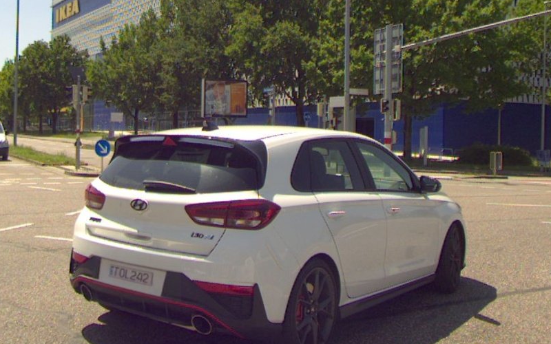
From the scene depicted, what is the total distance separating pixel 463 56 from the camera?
153ft

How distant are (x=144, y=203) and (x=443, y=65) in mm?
41000

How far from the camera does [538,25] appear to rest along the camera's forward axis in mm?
45507

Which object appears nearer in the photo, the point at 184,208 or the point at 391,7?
the point at 184,208

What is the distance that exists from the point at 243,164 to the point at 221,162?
0.18m

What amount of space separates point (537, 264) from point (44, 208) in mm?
5854

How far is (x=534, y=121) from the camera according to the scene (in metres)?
69.0

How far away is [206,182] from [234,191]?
201 mm

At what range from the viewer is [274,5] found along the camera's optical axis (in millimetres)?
57318

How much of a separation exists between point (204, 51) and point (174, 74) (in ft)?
13.8

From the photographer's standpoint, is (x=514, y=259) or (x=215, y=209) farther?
(x=514, y=259)

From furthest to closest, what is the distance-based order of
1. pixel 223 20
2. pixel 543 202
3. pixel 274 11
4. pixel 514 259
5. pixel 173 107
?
pixel 173 107 > pixel 223 20 > pixel 274 11 > pixel 543 202 > pixel 514 259

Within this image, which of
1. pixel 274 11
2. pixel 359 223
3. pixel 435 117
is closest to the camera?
pixel 359 223

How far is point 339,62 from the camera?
48.1 m

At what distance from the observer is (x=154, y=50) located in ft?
231

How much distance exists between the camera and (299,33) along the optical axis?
5024 centimetres

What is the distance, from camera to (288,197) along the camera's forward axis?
4332mm

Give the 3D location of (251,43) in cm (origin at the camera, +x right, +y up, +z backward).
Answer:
(-194, 987, -5439)

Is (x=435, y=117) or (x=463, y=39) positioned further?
(x=435, y=117)

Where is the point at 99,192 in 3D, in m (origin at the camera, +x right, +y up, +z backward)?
(-1.00, -0.12, -3.77)

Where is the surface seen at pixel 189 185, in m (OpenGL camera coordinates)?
(-0.48, -0.07, -3.78)

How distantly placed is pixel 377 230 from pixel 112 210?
2305 mm

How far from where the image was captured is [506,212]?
42.8ft
